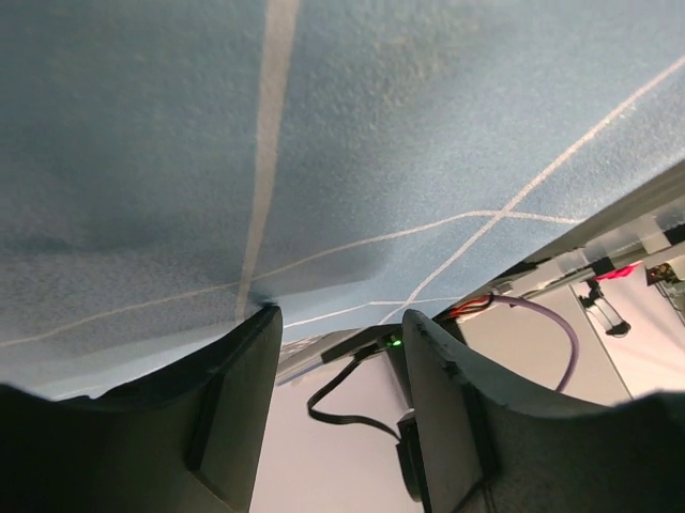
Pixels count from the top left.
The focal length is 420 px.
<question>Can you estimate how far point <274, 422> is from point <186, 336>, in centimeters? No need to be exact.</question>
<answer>Best guess: 45 cm.</answer>
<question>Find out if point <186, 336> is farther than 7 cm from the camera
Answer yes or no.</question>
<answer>Yes.</answer>
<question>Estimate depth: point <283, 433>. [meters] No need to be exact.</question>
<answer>It's 0.56 m away.</answer>
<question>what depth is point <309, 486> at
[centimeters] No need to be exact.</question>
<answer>Somewhere near 55 cm.</answer>
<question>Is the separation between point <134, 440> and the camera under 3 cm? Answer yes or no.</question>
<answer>No.</answer>
